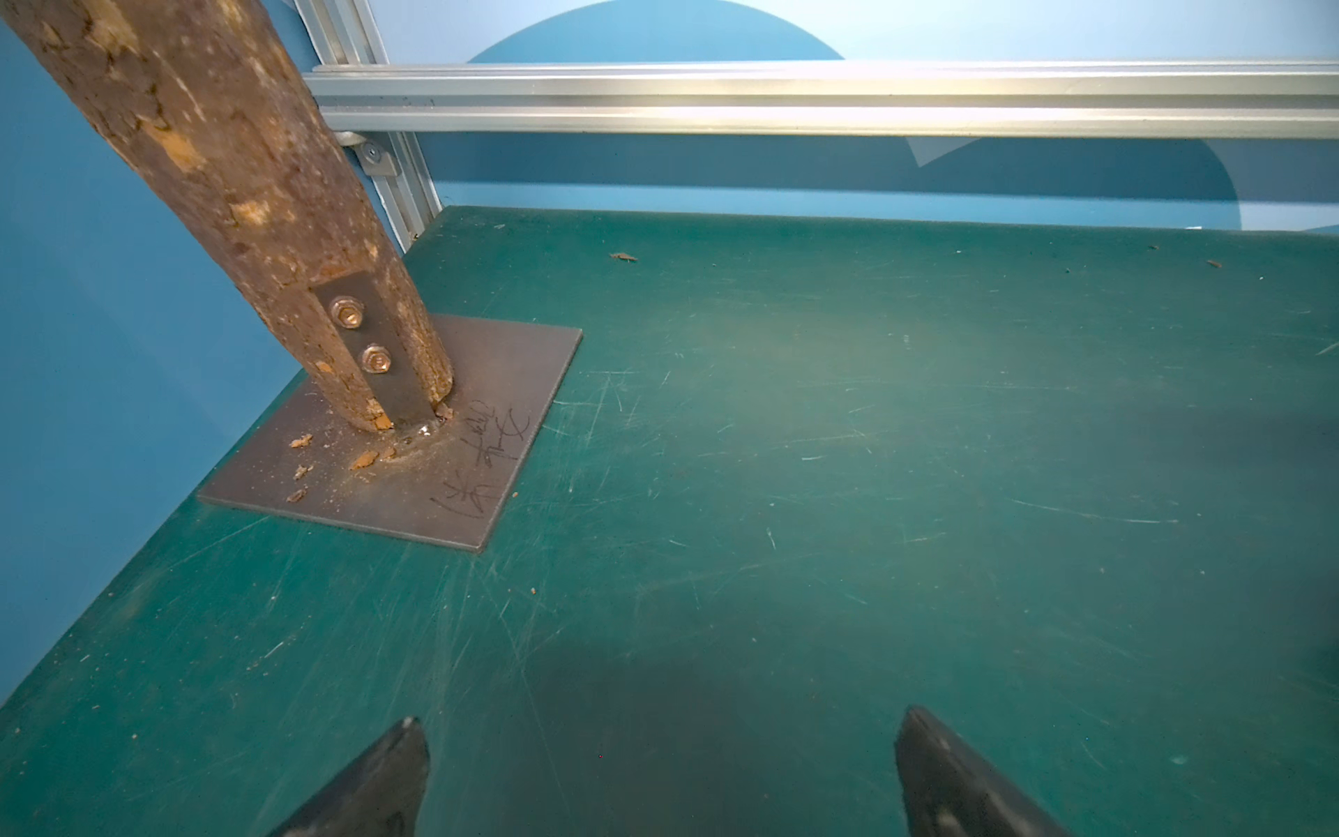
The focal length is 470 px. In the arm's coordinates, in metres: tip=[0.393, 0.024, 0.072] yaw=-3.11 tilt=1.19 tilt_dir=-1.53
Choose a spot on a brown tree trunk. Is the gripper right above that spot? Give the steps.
Brown tree trunk: pixel (178, 74)
Spot straight below the gripper: (665, 777)
Gap right in the picture ~ -0.118 m
Gap up in the picture ~ 0.122 m
Picture right, in the arm's axes = (cos(yaw), sin(yaw)) = (cos(-3.11), sin(-3.11)) = (-1.000, -0.032)
Picture up, in the arm's axes = (-sin(yaw), cos(yaw)) = (0.032, -1.000)
Move = gap right * picture right + gap up * picture up = -0.118 * (-1.000, -0.032) + 0.122 * (0.032, -1.000) = (0.122, -0.118) m
Goal = tip + move = (0.393, 0.024) + (0.122, -0.118) = (0.515, -0.094) m
Length of the move = sqrt(0.122**2 + (-0.118)**2) = 0.170 m
Lined up (within 0.02 m)? 0.170 >= 0.02, so no
